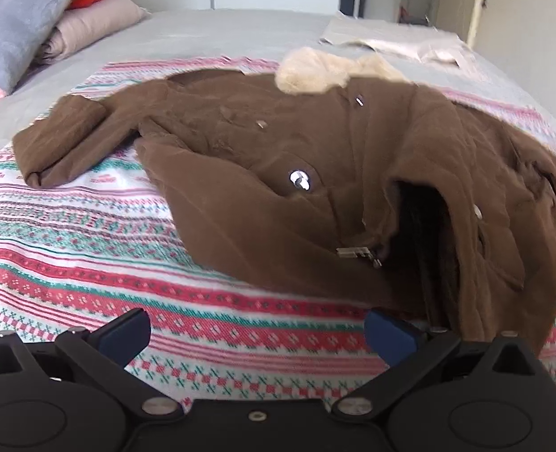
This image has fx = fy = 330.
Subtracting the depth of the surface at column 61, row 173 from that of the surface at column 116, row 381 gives -254 millimetres.
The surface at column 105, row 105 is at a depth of 418 millimetres.
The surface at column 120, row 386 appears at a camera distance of 62 millimetres.
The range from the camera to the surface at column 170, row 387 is 184 millimetres.
